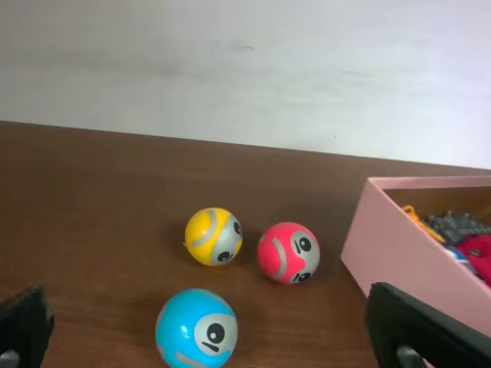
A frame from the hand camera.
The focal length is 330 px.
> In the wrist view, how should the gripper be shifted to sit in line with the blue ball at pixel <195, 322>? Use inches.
0.4 to the left, then 4.2 down
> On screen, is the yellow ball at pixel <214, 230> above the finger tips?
yep
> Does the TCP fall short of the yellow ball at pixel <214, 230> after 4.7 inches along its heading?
yep
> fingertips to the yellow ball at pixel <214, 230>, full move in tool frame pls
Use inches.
0.1 to the right, then 4.2 down, then 7.7 forward
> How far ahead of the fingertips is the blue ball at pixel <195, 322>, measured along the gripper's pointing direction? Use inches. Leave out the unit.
3.4
